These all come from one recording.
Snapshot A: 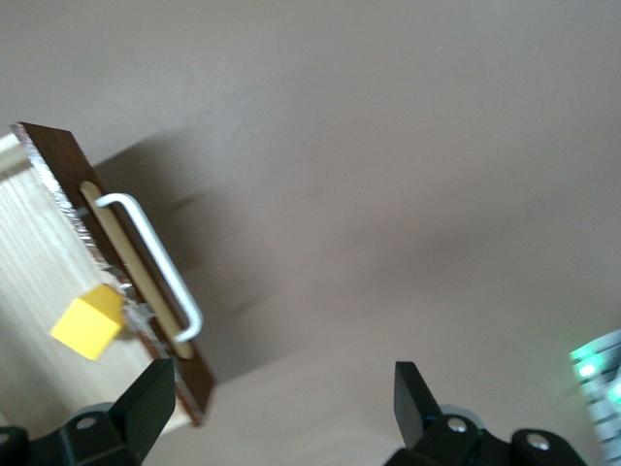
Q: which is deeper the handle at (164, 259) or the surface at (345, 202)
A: the surface at (345, 202)
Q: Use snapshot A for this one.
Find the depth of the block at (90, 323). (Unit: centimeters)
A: The block at (90, 323) sits about 36.7cm away.
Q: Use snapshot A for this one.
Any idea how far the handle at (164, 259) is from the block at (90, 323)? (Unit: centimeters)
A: They're about 9.4cm apart.
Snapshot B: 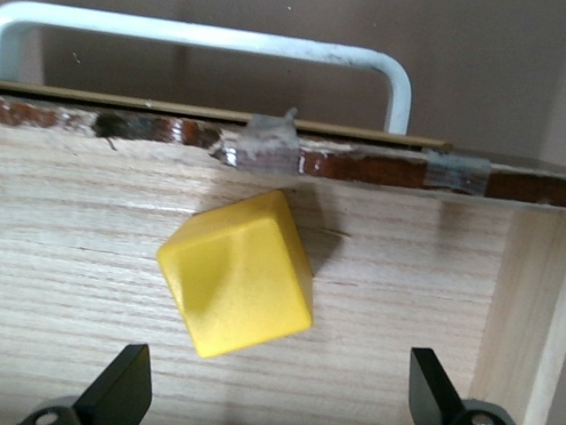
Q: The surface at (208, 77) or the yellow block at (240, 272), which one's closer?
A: That's the yellow block at (240, 272).
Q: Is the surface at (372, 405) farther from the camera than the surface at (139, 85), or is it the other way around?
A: The farther one is the surface at (139, 85).
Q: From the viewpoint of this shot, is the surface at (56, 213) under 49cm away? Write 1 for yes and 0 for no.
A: 1
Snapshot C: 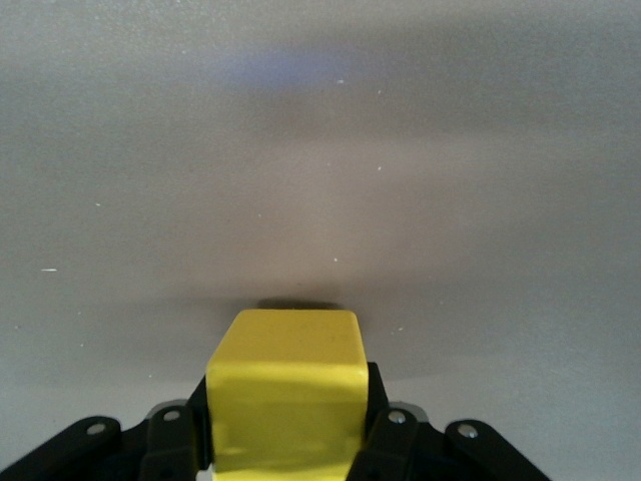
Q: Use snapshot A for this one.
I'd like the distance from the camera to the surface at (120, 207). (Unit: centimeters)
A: Roughly 41.8cm.
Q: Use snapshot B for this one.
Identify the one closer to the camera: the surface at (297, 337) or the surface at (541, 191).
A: The surface at (541, 191) is closest.
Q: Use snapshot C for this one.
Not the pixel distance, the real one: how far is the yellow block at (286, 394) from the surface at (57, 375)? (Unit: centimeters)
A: Roughly 14.9cm.
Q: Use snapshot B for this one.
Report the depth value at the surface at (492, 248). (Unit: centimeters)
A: That's 21.4cm.
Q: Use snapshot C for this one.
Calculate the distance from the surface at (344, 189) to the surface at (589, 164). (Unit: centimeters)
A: They're about 9.0cm apart.
